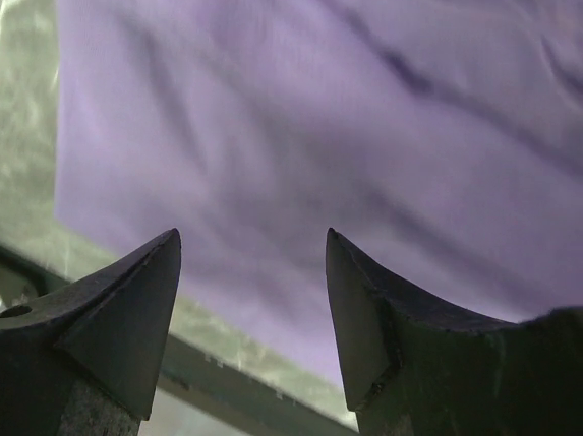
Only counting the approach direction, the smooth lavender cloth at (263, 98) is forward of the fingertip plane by 40 mm.
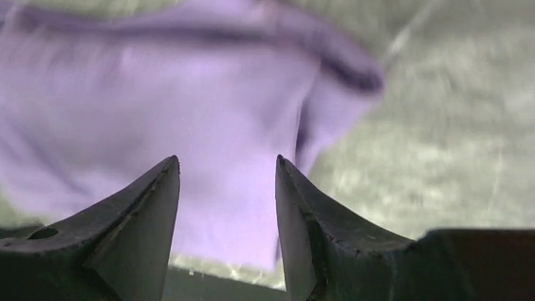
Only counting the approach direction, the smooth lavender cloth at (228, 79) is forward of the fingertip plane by 48 mm.
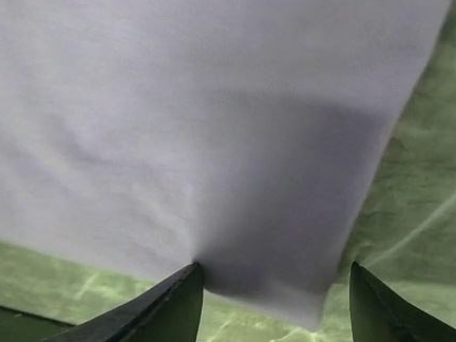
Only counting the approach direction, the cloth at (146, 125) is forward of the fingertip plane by 16 mm.
